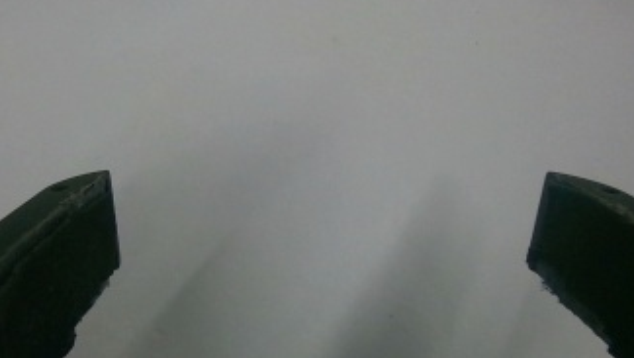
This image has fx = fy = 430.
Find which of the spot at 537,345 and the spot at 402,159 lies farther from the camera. spot at 402,159
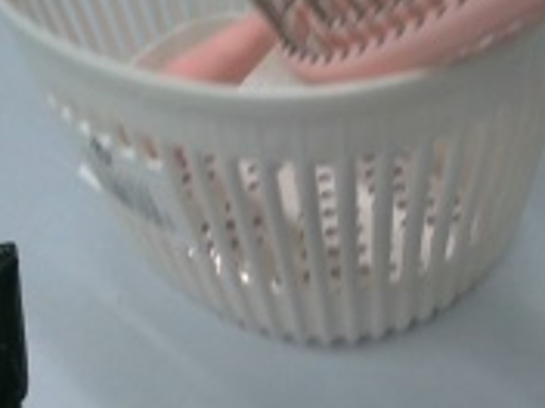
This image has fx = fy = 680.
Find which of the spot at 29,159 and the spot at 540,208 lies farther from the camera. spot at 29,159
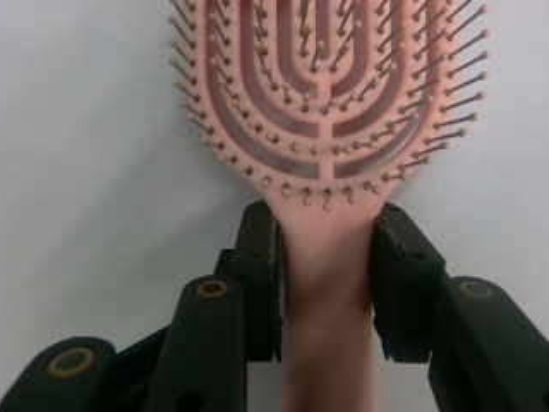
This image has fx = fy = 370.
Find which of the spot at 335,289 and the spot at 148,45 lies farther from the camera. spot at 148,45
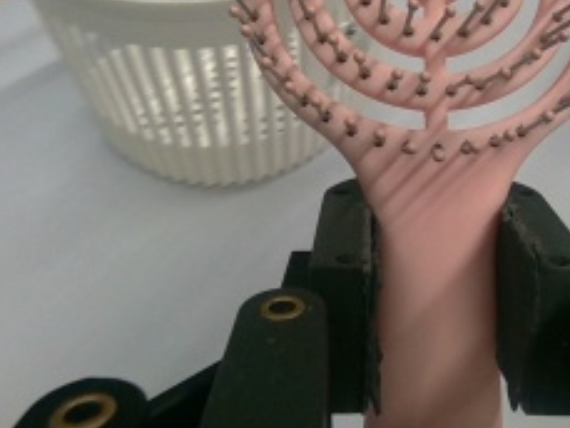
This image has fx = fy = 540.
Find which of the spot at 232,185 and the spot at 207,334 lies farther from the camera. spot at 232,185
